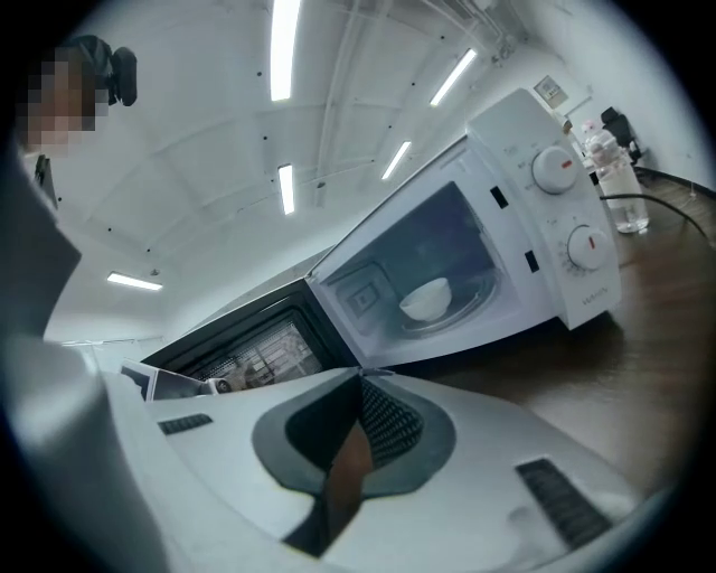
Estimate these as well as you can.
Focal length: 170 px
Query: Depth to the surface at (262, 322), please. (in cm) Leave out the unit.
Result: 25
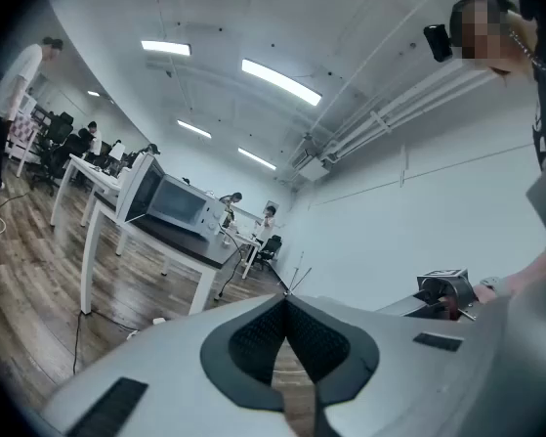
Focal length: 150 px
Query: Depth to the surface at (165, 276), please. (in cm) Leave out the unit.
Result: 152
